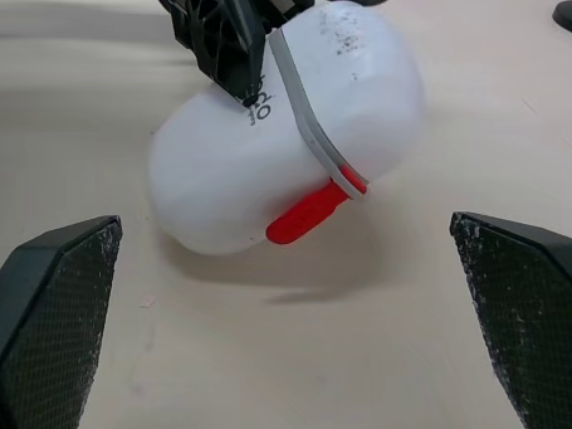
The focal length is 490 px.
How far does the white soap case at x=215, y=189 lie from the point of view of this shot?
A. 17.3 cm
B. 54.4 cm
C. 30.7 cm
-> A
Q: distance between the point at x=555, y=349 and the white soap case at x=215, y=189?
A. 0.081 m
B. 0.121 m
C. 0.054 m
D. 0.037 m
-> B
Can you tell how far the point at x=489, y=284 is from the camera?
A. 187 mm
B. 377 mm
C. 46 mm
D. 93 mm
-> D
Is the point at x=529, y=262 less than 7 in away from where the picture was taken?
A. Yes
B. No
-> A
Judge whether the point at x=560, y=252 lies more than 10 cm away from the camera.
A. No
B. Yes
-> A
